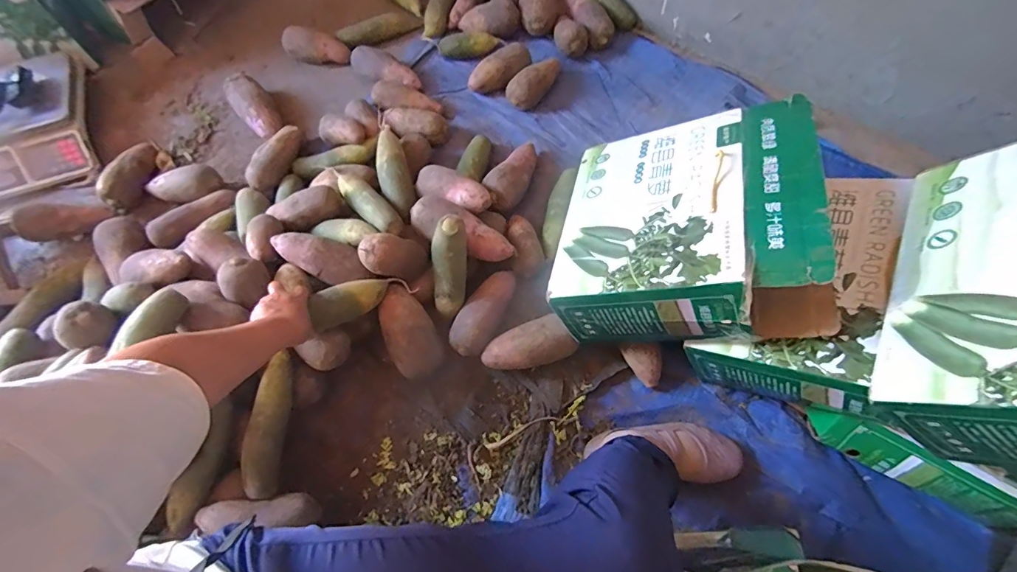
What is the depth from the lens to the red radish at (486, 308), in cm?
81.3
